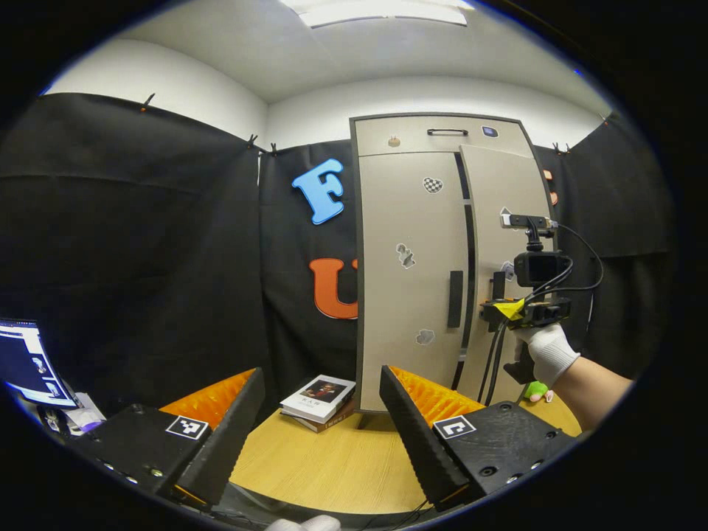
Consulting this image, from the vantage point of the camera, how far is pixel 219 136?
808mm

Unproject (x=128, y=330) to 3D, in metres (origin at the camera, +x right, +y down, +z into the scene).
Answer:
(-0.738, 0.245, 0.484)

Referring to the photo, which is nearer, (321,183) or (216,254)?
(216,254)

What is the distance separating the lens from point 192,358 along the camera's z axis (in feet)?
2.245

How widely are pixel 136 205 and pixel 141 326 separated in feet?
1.570

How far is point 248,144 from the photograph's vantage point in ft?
3.202

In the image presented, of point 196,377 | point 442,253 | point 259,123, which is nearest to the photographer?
point 442,253

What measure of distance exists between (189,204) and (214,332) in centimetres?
59.0

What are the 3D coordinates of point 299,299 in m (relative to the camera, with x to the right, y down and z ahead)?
(-0.255, 0.181, 1.085)

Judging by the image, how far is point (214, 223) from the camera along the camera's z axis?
82.9 cm

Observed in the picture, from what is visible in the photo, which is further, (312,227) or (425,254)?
(312,227)

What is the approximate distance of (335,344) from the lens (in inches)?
42.38

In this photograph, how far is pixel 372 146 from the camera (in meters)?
0.555

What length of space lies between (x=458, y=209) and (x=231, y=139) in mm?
1055

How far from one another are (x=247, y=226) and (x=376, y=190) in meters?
0.688

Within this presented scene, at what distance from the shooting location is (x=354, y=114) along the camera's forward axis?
1374 mm

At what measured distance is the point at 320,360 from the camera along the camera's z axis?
1.089 meters

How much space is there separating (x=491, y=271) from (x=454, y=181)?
0.859 feet

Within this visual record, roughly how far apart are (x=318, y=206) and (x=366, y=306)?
0.710 meters

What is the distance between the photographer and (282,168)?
1114 mm

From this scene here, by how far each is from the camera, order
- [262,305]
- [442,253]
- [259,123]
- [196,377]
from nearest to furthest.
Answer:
[442,253] < [196,377] < [262,305] < [259,123]

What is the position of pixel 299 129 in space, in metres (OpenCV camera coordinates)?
(-0.371, -1.163, 1.462)

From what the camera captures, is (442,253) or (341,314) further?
(341,314)
